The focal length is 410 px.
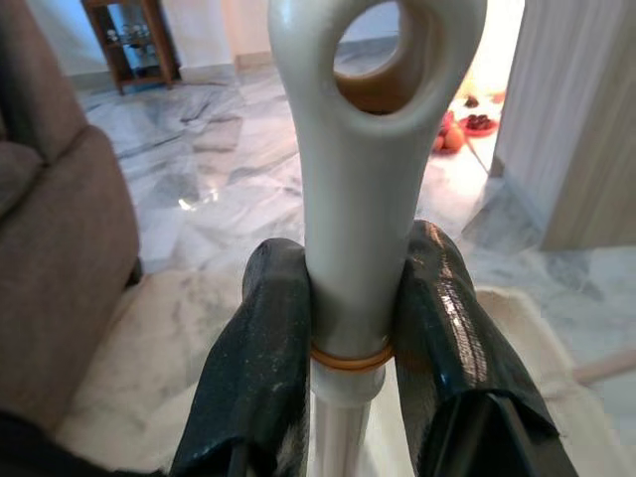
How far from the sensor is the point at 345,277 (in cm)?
7.6

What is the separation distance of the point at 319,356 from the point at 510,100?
1324 millimetres

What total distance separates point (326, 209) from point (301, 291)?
1.7 centimetres

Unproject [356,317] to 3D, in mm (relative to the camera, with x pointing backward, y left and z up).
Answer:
(-83, -7, -16)

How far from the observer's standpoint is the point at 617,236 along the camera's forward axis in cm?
107.0

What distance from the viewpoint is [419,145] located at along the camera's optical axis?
63 mm

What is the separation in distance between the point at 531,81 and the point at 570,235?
0.42 metres

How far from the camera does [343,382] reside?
98 mm

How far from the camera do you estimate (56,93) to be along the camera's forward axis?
2.737 feet

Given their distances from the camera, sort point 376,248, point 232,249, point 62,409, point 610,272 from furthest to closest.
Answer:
point 232,249, point 610,272, point 62,409, point 376,248

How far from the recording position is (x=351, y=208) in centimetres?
6.7

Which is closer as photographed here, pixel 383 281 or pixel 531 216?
pixel 383 281

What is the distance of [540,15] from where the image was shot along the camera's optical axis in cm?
100.4

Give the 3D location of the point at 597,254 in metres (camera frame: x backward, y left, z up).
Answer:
(-1.077, -0.735, -0.047)

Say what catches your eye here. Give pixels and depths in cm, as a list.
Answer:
- smooth off-white plastic broom handle (364, 180): 6.3 cm
- sofa (59, 248): 79.7 cm

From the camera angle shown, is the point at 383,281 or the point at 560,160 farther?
the point at 560,160

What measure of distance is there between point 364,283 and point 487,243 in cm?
116.7

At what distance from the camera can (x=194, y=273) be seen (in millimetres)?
1175
